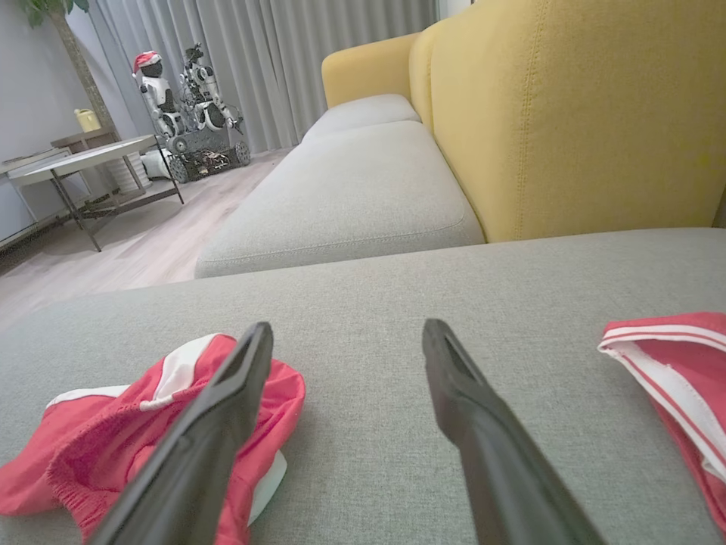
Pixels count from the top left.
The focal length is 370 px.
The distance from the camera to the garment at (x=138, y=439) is 8.7 inches.
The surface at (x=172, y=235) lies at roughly 77.5 inches from the camera.
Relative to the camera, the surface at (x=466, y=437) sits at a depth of 3.0 inches.
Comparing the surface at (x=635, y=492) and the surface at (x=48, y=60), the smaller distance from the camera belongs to the surface at (x=635, y=492).
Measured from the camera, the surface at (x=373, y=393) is 10.9 inches away.
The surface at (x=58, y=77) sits 110.9 inches from the camera.
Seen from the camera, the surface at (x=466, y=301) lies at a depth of 14.2 inches.
